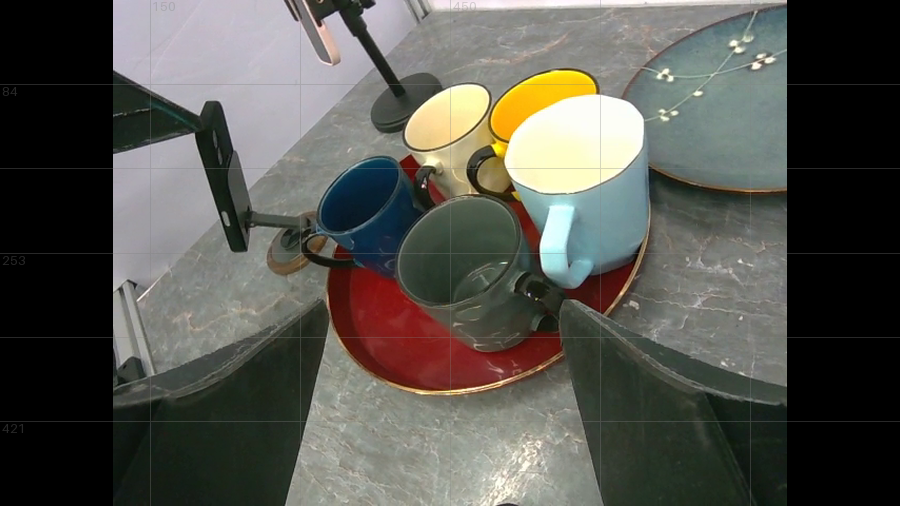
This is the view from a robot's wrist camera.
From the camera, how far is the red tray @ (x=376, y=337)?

37.1 centimetres

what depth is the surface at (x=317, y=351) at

14.0 centimetres

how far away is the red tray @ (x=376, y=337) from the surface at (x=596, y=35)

43.7 centimetres

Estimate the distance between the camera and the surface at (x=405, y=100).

56.9 centimetres

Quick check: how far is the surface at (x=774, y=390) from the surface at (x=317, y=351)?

12.3 centimetres

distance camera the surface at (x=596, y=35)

49.5 centimetres

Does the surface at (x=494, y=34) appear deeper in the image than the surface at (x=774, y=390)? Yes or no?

yes

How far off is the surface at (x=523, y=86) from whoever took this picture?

34.8 centimetres

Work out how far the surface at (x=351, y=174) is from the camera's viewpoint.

39.1 centimetres

